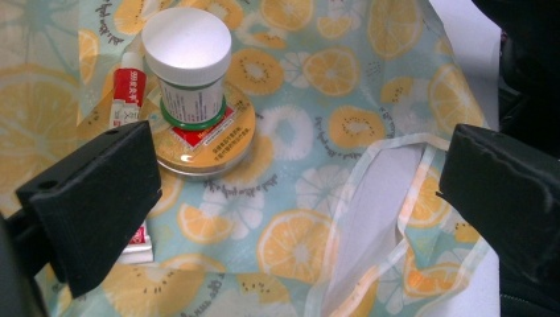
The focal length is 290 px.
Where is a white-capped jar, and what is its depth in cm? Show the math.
Pixel: (185, 36)
Opposite edges: (151, 69), (226, 69)
Span in pixels = 226 − 151 = 75 px
Real span ≈ 3.4 cm
Depth = focal length × real span / span in pixels = 290 × 3.4 / 75 = 13.1 cm
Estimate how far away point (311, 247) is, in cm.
17.5
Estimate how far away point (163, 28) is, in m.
0.133
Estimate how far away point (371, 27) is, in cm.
22.4
